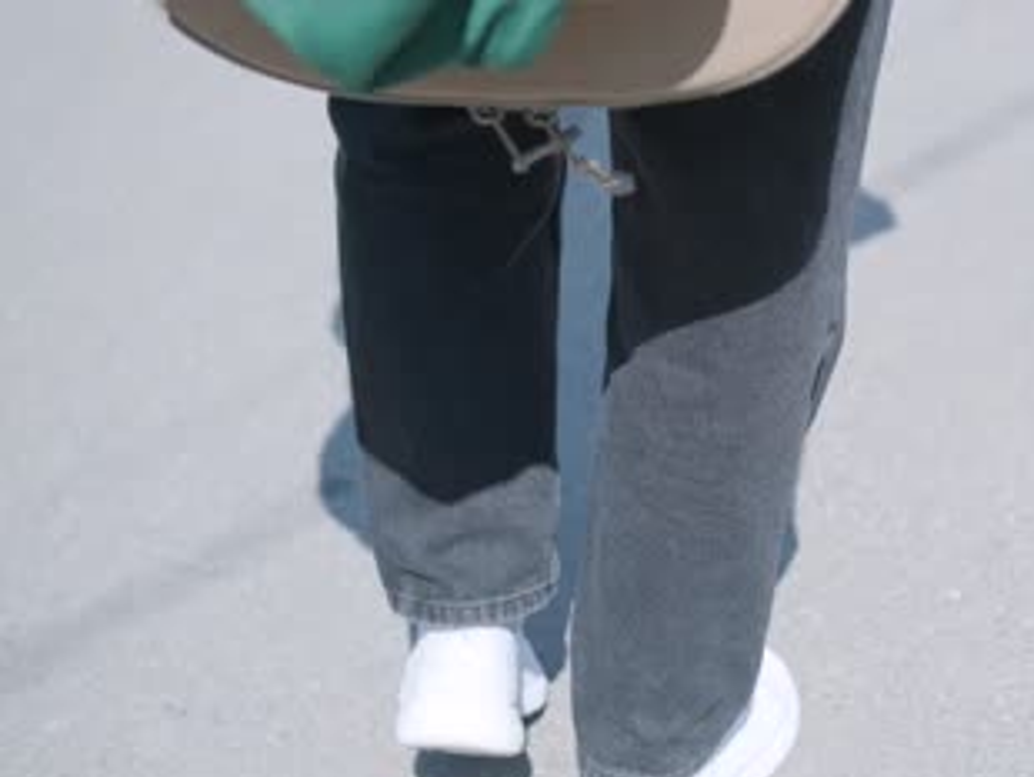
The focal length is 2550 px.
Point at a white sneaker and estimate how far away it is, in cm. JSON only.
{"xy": [468, 691], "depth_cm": 224.4}
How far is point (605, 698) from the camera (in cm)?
216.5
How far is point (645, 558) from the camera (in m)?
2.082
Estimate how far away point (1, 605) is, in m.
2.552
